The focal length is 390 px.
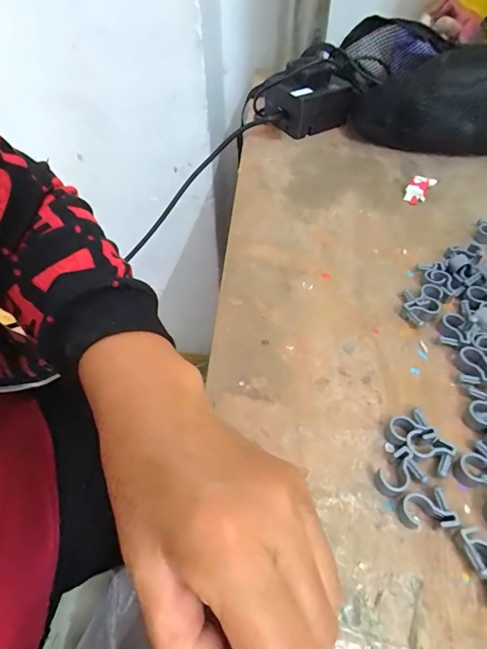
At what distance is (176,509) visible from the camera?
134mm

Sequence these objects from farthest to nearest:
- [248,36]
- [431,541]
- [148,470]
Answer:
1. [248,36]
2. [431,541]
3. [148,470]

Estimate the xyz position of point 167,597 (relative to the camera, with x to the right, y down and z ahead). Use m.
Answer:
(-0.027, 0.097, 0.138)

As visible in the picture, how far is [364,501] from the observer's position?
0.657ft

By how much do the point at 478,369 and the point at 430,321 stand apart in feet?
0.155

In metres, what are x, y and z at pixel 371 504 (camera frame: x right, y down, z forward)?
(0.065, 0.092, 0.200)

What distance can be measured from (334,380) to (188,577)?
0.152m

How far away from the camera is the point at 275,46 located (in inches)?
21.32

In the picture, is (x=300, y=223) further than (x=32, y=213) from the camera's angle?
Yes

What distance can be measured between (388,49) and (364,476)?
0.531 metres

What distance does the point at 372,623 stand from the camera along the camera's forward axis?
0.554 ft

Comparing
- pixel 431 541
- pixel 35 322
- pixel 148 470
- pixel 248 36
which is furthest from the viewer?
pixel 248 36

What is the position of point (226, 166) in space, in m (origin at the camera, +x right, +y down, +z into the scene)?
(-0.029, -0.275, 0.680)

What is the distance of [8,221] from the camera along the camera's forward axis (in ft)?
0.773

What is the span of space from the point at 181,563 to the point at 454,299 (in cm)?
25.7

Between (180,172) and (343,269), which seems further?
(180,172)

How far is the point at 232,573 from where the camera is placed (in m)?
0.118

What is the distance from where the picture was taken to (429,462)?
21.3cm

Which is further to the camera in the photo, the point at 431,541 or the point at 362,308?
the point at 362,308

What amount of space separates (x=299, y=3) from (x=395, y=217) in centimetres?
31.5

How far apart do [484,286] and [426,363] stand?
8.5 cm

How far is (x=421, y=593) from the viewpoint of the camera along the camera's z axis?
0.580ft

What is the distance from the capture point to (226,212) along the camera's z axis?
73.0cm
